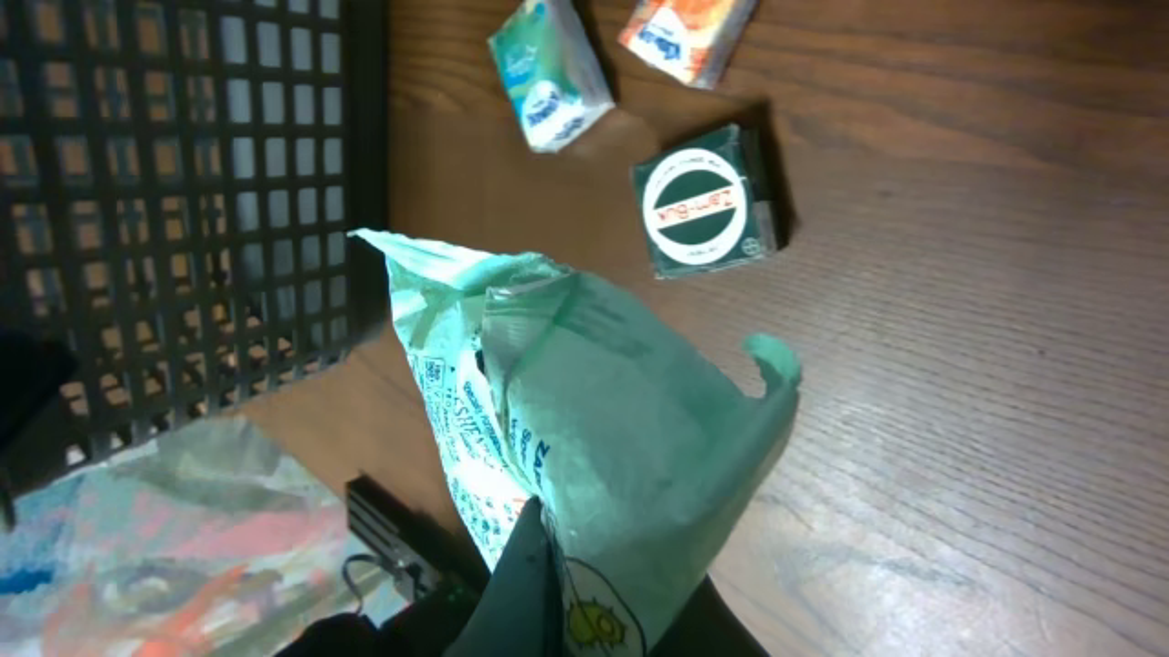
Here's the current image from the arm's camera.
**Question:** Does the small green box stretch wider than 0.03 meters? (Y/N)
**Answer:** Y

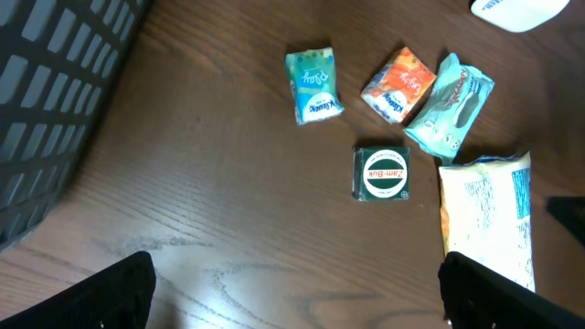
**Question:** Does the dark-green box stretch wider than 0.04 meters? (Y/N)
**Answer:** Y

